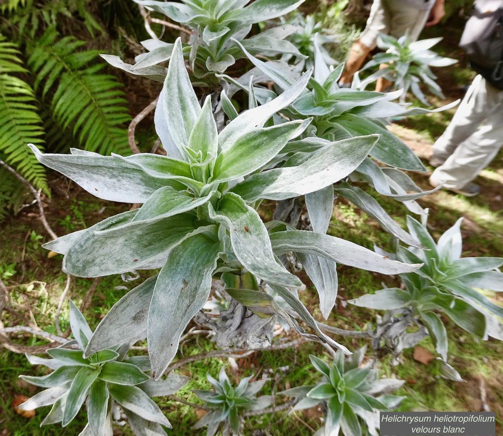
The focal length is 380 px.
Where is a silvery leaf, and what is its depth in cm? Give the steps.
Position in the image: (336, 251)
Edges: (270, 236), (418, 268)
Apparent span = sqrt((418 - 270)^2 + (268 - 236)^2) = 151 px
Actual span: about 10.1 cm
Depth = focal length * actual span / apparent span = 380 * 10.1 / 151 = 25.4 cm
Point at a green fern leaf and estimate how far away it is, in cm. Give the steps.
Position in the image: (81, 93)
Edges: (42, 37), (125, 153)
Apparent span = sqrt((125 - 42)^2 + (153 - 37)^2) = 143 px
Actual span: about 24.6 cm
Depth = focal length * actual span / apparent span = 380 * 24.6 / 143 = 65.4 cm
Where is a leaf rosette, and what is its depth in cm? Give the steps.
Position in the image: (201, 214)
Edges: (74, 274), (376, 135)
Apparent span = sqrt((376 - 74)^2 + (274 - 135)^2) = 332 px
Actual span: about 21.4 cm
Depth = focal length * actual span / apparent span = 380 * 21.4 / 332 = 24.5 cm
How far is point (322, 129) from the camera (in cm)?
36.7
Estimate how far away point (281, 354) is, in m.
0.577
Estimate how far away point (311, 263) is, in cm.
33.0
